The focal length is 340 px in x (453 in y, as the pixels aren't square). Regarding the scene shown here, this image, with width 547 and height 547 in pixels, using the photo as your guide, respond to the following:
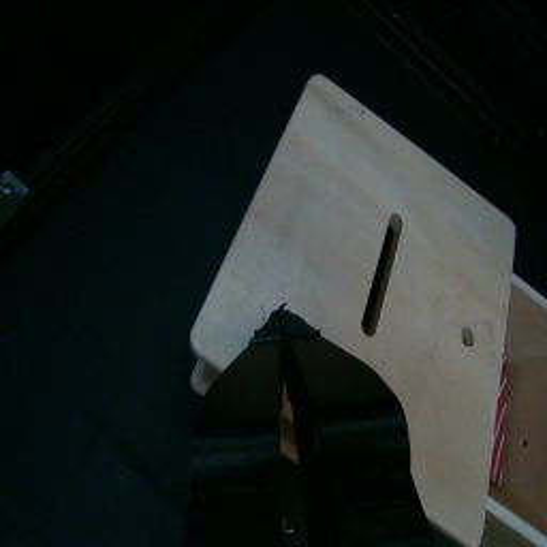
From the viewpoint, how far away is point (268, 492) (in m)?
0.071

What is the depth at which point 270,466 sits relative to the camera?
70mm

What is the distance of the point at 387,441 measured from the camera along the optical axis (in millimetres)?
73

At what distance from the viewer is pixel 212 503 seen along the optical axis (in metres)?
0.069
